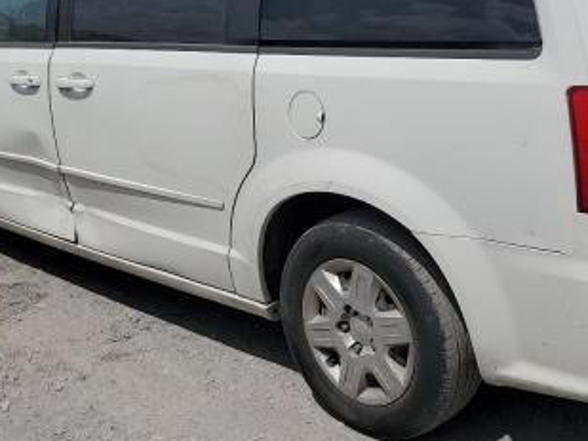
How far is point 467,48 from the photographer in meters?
2.79

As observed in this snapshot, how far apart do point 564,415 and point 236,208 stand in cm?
130

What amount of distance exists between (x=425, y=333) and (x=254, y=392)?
0.96 metres

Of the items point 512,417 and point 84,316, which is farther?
point 84,316

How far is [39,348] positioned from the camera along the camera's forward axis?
428 cm

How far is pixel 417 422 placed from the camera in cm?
318

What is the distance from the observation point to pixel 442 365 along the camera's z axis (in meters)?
3.01

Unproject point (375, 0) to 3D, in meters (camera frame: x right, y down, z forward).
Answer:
(0.25, -0.66, 3.04)

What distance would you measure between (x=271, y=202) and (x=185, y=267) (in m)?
0.65

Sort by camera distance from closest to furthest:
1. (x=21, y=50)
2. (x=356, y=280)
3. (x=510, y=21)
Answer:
(x=510, y=21) < (x=356, y=280) < (x=21, y=50)

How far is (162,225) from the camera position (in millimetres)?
3915

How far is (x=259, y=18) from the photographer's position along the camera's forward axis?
132 inches

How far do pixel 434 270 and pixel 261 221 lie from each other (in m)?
0.70

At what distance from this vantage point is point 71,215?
4437 millimetres

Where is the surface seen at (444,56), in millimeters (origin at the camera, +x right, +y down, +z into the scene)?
(423, -463, 2839)

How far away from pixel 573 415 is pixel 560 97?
1.30 meters

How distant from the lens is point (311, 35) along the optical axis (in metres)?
3.21

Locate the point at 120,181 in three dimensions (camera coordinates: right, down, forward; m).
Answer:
(-0.67, -0.15, 4.00)

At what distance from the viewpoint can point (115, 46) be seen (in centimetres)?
393

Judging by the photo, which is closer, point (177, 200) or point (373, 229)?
point (373, 229)

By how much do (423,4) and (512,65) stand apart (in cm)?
38

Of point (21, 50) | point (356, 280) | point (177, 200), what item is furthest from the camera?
point (21, 50)

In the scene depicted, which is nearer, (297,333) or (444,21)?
(444,21)
